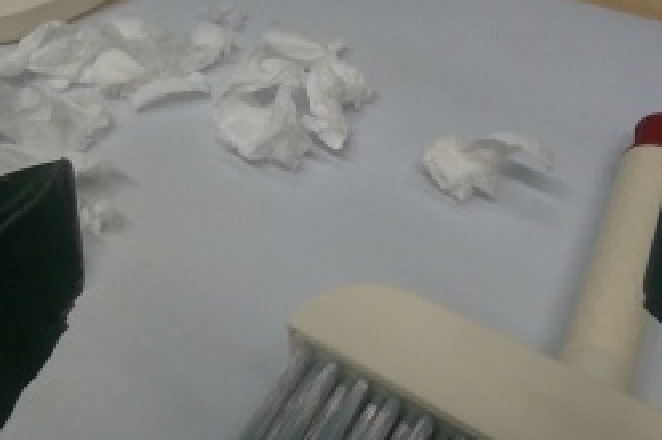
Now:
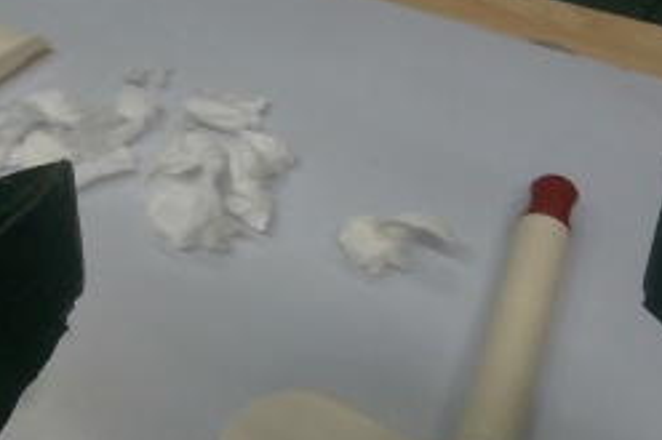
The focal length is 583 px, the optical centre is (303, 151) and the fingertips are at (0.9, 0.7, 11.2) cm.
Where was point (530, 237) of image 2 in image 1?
[639, 166]
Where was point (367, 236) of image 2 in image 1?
[454, 155]
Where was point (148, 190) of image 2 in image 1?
[219, 111]
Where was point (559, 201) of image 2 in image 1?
out of view
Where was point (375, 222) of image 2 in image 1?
[463, 143]
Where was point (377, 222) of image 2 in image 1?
[466, 143]
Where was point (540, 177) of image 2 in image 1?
[648, 115]
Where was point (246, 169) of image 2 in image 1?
[325, 89]
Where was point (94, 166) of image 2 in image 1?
[166, 84]
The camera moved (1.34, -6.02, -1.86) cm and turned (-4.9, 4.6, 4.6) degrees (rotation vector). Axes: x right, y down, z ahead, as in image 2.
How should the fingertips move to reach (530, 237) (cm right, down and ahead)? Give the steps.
Same point in image 1: (639, 166)
Lens distortion: small
With the camera's turn undone = (639, 166) rotated by (4.9, -4.6, -4.6) degrees = (578, 92)
Shift in y = 92 - 237 = -145 px
Pixels from centre = 92 - 151 = -59 px
Depth = (focal length * move down - pixels from centre * move ahead) / shift = (583 * (-6.02) - (-59) * (-1.86)) / (-145) = (-3509.66 - 109.74) / (-145) = -3619.4 / (-145) = 25.0 cm
Right of the camera = (x - centre x) * depth / focal length = (530 - 303) * 25.0 / 583 = 9.7 cm
Down from the camera = (y - centre y) * depth / focal length = (237 - 151) * 25.0 / 583 = 3.7 cm
Offset = (right, down, depth) - fingertips = (9.7, 3.7, 25.0) - (0.9, 0.7, 11.2) = (8.8, 3.0, 13.8) cm
If I closed now, would that point be between the fingertips? no
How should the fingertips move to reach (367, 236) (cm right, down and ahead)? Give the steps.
Same point in image 1: (454, 155)
Lens distortion: small
With the camera's turn undone = (454, 155) rotated by (4.9, -4.6, -4.6) degrees = (403, 95)
Shift in y = 95 - 236 = -141 px
Pixels from centre = 95 - 151 = -56 px
Depth = (focal length * move down - pixels from centre * move ahead) / shift = (583 * (-6.02) - (-56) * (-1.86)) / (-141) = (-3509.66 - 104.16) / (-141) = -3613.82 / (-141) = 25.6 cm
Right of the camera = (x - centre x) * depth / focal length = (367 - 303) * 25.6 / 583 = 2.8 cm
Down from the camera = (y - centre y) * depth / focal length = (236 - 151) * 25.6 / 583 = 3.7 cm
Offset = (right, down, depth) - fingertips = (2.8, 3.7, 25.6) - (0.9, 0.7, 11.2) = (1.9, 3.0, 14.4) cm
If I closed now, would that point be between the fingertips? no
